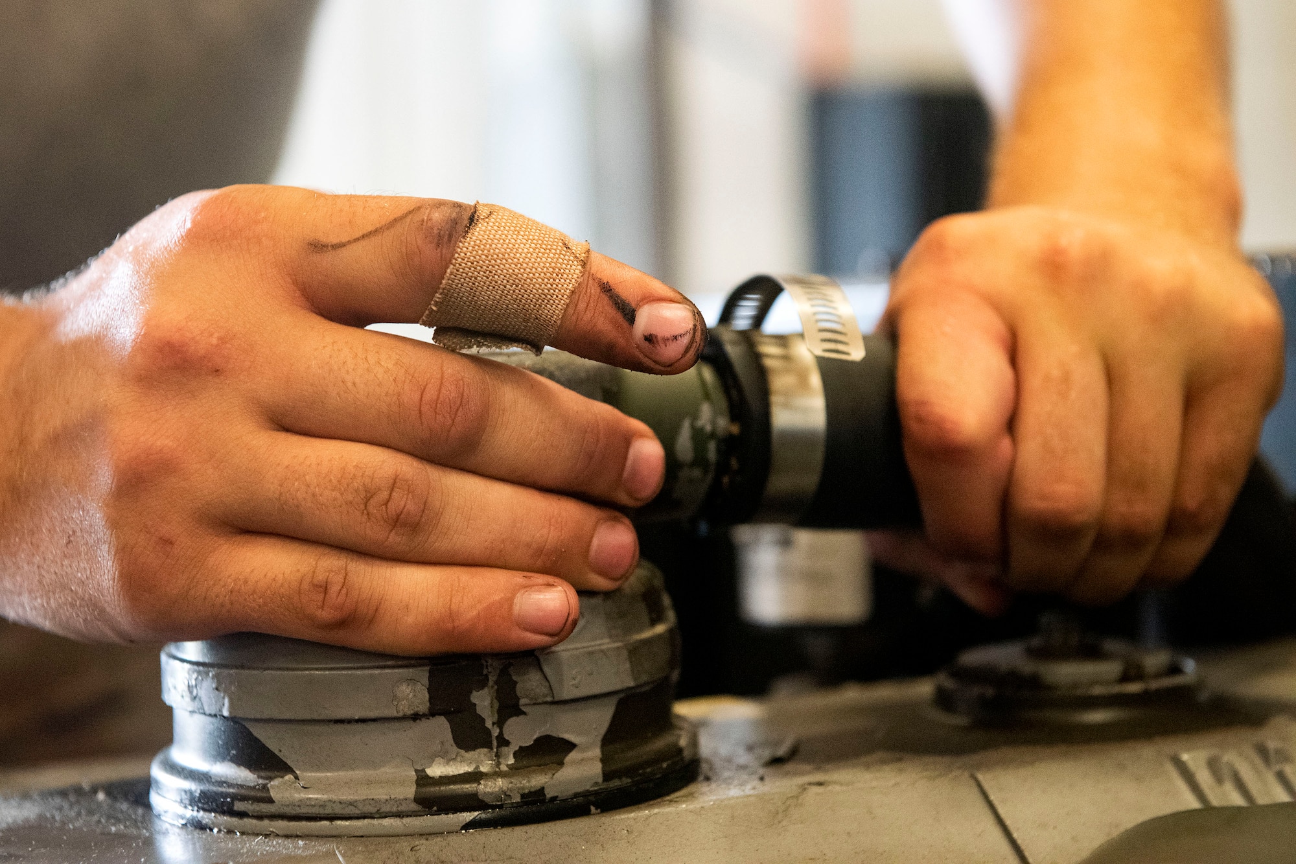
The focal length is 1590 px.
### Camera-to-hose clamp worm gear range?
13.3 in

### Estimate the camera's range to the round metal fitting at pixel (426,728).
11.6 in

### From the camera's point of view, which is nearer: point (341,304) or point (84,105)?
point (341,304)

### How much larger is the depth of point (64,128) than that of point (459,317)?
7.0 in

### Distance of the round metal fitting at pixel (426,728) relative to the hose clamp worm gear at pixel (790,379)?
4.2 in

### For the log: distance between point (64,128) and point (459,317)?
9.3 in

